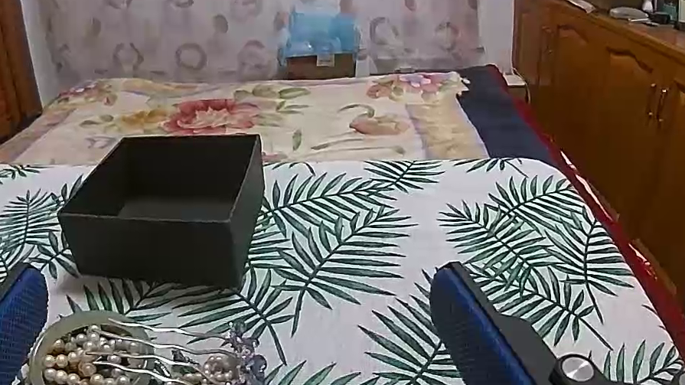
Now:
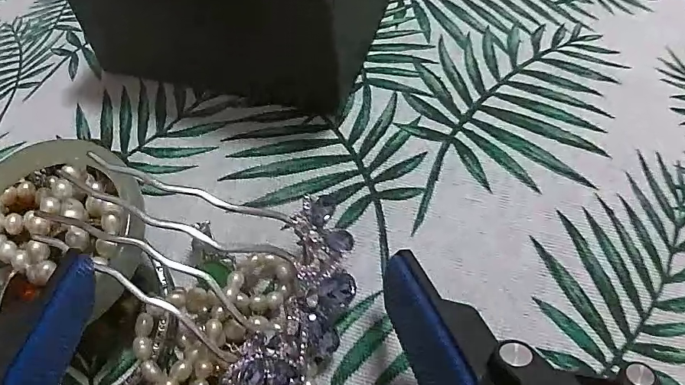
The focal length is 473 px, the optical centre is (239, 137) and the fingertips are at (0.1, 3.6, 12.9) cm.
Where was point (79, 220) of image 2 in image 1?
[112, 351]
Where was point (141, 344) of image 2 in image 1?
out of view
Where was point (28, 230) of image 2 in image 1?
[74, 362]
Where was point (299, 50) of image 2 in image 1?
[212, 254]
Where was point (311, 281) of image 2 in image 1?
[244, 362]
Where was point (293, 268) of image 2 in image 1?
[233, 358]
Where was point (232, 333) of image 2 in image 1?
out of view
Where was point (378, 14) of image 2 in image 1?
[253, 225]
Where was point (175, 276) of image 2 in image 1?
[172, 371]
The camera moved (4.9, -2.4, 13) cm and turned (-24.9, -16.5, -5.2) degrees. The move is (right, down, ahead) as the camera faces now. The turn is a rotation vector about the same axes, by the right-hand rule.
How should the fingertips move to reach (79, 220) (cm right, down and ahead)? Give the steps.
Same point in image 1: (112, 351)
Lens distortion: too large to triangulate
Depth by eye ≈ 14.0 cm
Right of the camera ≈ -5.0 cm
Down from the camera ≈ 2.6 cm
Offset = (right, down, depth) - fingertips = (-5.0, 2.6, 14.0) - (0.1, 3.6, 12.9) = (-5.1, -1.0, 1.1) cm
Between the fingers? no
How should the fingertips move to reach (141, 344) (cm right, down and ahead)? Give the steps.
Same point in image 1: out of view, so can't triangulate
Depth by eye ≈ 11.7 cm
Right of the camera ≈ -2.7 cm
Down from the camera ≈ 5.6 cm
Offset = (right, down, depth) - fingertips = (-2.7, 5.6, 11.7) - (0.1, 3.6, 12.9) = (-2.8, 2.0, -1.2) cm
Between the fingers? maybe
